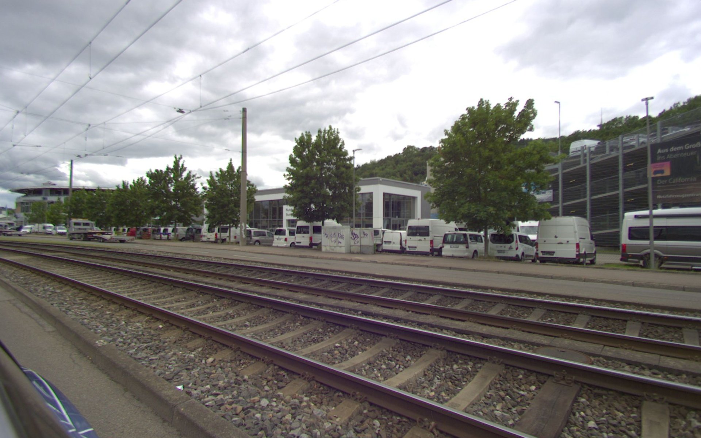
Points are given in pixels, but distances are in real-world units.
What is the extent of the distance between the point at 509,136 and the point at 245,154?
66.1 ft

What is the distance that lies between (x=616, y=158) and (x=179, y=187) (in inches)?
1601

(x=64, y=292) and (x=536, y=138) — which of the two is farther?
(x=536, y=138)

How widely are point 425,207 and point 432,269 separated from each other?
32.7m

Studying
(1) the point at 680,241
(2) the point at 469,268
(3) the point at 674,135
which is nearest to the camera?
(2) the point at 469,268

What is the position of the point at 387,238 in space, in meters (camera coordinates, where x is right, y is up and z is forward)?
(2.94, -1.41, 25.06)

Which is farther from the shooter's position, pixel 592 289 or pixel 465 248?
pixel 465 248

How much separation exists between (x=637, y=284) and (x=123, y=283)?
14.4m

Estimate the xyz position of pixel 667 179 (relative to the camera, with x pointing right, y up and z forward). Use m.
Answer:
(21.22, 2.46, 24.00)

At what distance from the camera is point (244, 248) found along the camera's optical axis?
2763 centimetres

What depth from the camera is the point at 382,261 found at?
17.3 metres

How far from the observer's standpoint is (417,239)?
2264 centimetres

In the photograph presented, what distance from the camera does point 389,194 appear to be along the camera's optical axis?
132ft

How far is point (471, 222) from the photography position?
56.4 ft

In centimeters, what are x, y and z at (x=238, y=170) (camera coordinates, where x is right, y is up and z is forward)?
(-1011, 439, 3461)

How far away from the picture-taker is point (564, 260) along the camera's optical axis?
1761 cm

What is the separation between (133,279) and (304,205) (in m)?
14.8

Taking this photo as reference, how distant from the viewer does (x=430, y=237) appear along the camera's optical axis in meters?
22.2

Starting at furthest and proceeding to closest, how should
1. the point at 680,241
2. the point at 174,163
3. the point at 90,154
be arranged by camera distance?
the point at 174,163, the point at 90,154, the point at 680,241

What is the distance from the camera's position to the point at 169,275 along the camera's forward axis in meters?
10.5

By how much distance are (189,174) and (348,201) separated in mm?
25947

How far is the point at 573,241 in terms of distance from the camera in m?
17.5

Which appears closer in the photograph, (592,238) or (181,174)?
(592,238)
